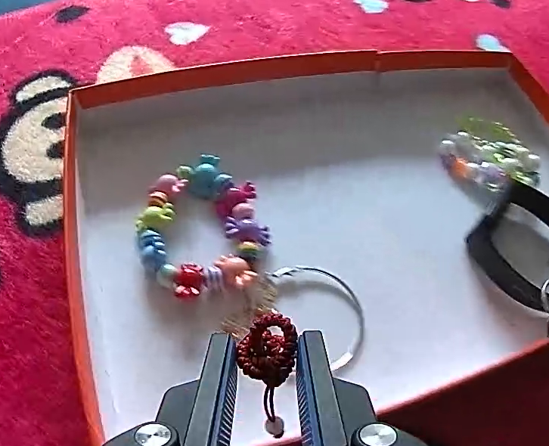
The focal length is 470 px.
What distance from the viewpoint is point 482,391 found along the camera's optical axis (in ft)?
0.606

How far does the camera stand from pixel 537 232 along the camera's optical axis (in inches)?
9.35

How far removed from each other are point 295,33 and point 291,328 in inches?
10.24

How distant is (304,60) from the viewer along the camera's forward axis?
0.259 metres

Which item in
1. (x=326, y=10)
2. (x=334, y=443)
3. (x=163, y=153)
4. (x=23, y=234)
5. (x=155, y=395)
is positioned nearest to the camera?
(x=334, y=443)

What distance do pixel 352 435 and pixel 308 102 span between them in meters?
0.224

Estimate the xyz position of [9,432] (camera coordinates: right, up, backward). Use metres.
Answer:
(-0.110, -0.087, -0.156)

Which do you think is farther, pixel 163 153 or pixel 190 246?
pixel 163 153

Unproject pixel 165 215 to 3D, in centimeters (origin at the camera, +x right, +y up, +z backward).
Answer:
(-4.9, 0.3, -20.5)

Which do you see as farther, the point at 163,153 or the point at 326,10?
the point at 326,10

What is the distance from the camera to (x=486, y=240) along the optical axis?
20.7 cm

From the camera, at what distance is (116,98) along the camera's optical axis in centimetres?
23.6

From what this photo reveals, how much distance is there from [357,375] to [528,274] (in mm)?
113

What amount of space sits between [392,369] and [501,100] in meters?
0.218

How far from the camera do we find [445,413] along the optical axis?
17.8 cm

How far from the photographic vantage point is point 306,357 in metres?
0.108

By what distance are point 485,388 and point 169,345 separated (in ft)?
0.464

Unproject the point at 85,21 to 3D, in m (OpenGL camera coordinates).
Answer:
(-0.150, 0.161, -0.324)

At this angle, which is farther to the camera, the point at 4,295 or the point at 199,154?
the point at 199,154

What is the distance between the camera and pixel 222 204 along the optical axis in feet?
0.718

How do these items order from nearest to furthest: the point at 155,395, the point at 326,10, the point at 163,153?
the point at 155,395, the point at 163,153, the point at 326,10

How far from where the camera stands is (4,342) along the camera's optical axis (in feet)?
0.585

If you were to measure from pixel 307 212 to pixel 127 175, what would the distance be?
9.4cm
